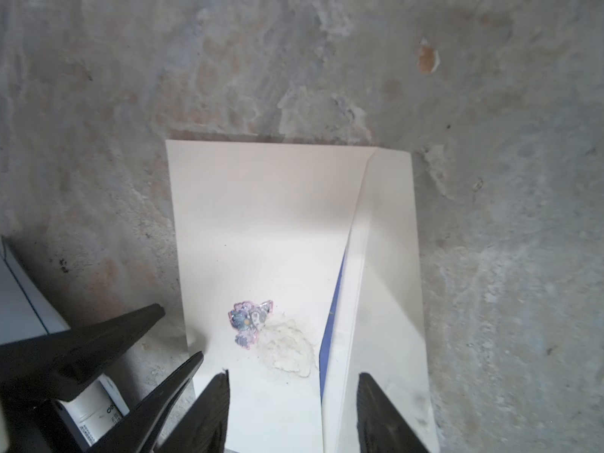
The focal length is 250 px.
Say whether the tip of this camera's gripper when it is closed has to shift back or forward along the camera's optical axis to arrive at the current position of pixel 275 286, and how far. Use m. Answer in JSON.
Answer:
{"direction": "forward", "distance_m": 0.058}

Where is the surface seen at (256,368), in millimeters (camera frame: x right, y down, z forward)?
(-31, 90, 166)

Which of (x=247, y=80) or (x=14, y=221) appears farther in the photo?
(x=14, y=221)

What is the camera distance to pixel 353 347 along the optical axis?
0.484 ft

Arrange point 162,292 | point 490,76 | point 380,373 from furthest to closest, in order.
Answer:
point 162,292
point 380,373
point 490,76

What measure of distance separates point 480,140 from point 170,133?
152 millimetres

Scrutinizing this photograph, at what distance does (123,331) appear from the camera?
0.141m

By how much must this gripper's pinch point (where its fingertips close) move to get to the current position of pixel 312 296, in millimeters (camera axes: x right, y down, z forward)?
(12, -19, 54)

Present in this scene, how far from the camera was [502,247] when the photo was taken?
123mm

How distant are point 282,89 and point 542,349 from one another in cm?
17.5

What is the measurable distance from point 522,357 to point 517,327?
0.017 metres

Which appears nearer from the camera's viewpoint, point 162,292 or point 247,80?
point 247,80

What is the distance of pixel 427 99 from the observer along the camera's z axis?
0.115 meters

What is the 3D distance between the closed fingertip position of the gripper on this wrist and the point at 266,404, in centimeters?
10.5

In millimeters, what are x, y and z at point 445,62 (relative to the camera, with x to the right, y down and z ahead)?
(58, -61, 111)

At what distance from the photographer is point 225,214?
0.144m

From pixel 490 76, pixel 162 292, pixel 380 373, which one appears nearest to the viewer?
pixel 490 76

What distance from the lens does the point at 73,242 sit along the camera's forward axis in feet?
0.571

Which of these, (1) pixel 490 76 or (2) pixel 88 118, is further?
(2) pixel 88 118

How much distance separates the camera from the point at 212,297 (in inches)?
6.26

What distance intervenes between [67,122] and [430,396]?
0.268 metres

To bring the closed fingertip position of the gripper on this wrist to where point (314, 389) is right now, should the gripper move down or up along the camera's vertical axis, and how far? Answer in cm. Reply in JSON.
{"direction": "down", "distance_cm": 4.3}

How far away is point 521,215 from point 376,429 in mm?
108

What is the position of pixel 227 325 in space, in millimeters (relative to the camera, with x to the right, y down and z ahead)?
(-50, 62, 162)

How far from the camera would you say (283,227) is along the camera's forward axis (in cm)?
13.9

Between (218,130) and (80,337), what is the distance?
5.07 inches

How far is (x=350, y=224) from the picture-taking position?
132mm
